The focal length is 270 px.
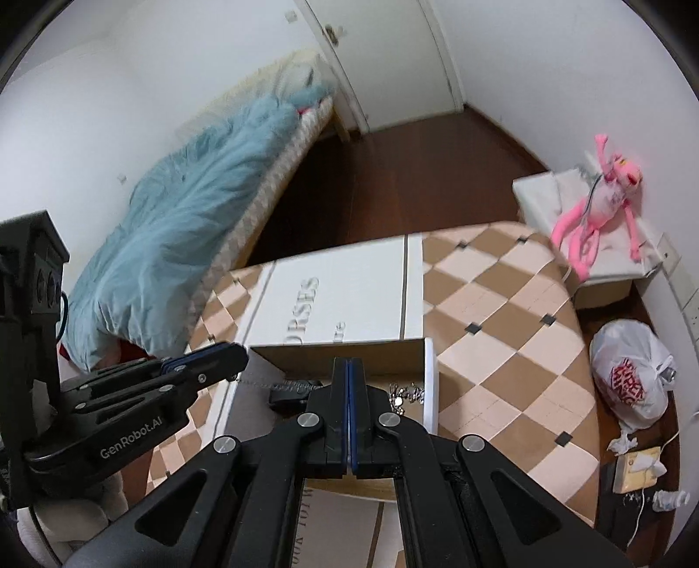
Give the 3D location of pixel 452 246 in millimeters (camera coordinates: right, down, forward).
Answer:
(137, -67, 329)

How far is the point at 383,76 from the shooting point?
1.586m

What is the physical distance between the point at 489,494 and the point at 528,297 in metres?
0.261

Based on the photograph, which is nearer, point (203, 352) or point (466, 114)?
point (203, 352)

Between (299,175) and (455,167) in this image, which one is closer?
(455,167)

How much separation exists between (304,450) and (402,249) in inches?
12.70

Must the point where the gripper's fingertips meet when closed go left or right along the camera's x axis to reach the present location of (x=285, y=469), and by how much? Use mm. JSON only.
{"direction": "left", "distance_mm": 17}

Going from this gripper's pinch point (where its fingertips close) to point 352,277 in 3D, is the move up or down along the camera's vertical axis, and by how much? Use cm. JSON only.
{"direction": "up", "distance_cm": 6.4}

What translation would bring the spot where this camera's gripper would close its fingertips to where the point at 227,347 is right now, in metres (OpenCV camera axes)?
(-0.075, -0.006, 0.024)

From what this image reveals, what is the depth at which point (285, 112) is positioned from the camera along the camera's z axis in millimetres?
1081

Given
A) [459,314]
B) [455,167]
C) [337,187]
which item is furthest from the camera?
[337,187]

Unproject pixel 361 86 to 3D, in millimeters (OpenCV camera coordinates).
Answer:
(115, -1697, 1675)

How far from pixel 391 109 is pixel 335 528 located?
2.465 m

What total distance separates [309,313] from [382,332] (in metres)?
0.109

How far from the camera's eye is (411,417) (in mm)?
225

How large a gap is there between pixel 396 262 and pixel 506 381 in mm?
205

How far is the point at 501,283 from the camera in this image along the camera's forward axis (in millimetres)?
269

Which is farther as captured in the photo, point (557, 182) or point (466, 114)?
point (466, 114)

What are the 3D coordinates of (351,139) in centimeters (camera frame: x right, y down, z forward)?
(4.1, -137.5, 205.4)

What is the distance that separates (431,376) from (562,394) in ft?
0.462

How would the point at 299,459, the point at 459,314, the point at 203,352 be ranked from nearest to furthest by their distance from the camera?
1. the point at 299,459
2. the point at 203,352
3. the point at 459,314

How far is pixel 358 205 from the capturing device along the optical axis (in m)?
1.325

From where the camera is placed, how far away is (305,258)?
17.11 inches

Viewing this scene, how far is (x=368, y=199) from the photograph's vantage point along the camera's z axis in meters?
1.328

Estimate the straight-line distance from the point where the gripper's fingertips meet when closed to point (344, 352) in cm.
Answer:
10.3

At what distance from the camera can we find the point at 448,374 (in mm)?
238

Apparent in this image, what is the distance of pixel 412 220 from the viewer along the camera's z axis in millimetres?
1098
